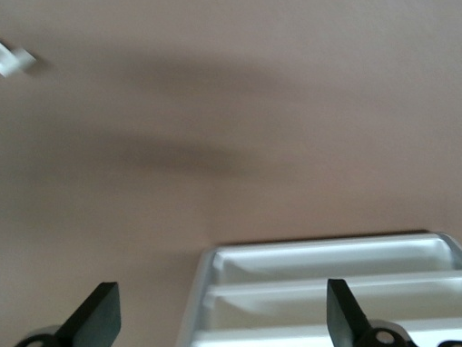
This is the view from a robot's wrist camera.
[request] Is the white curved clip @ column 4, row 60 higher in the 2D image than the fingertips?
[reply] Yes.
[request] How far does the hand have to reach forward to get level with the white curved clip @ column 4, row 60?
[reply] That'd be 18.9 cm.
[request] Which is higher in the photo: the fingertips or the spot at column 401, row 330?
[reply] In the photo, the fingertips appear higher than the spot at column 401, row 330.
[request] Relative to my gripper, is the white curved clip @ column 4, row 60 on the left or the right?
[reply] Left, judging by the image.
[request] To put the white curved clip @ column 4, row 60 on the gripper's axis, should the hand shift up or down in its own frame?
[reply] The gripper should go up.
